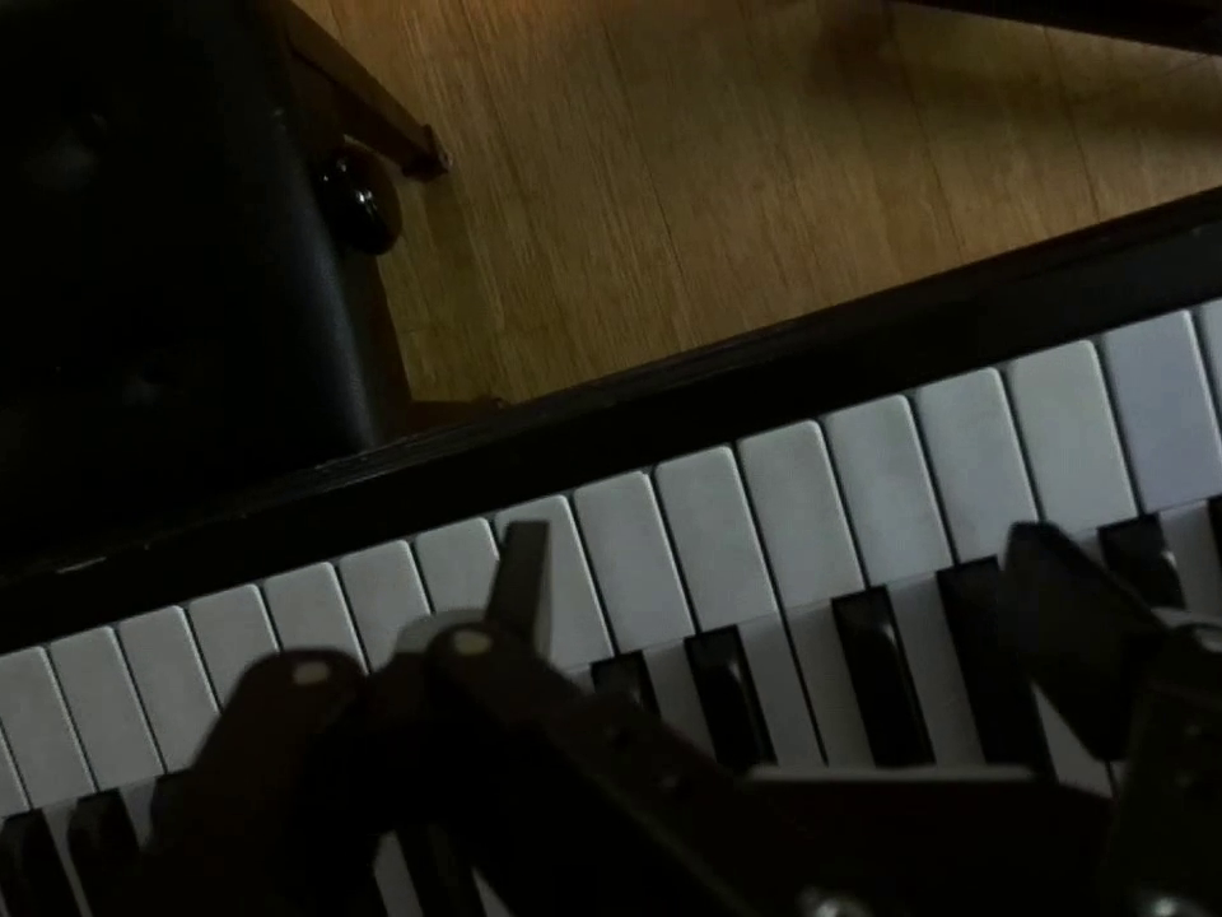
[request] Suppose the image is rotated so its left edge becomes the top edge. Would the dark black key @ (x=864, y=619) be above or below the white key @ (x=1153, y=354)?
1) above
2) below
[reply] 1)
[request] Counting sideways only, which of the white key @ (x=1153, y=354) or the dark black key @ (x=864, y=619) sits farther from the left side of the frame?
1) the dark black key
2) the white key
[reply] 2)
[request] If the photo is trimmed a little at a time from the top, which of the white key @ (x=1153, y=354) or the dark black key @ (x=864, y=619) gets cut off first?
1) the dark black key
2) the white key
[reply] 2)
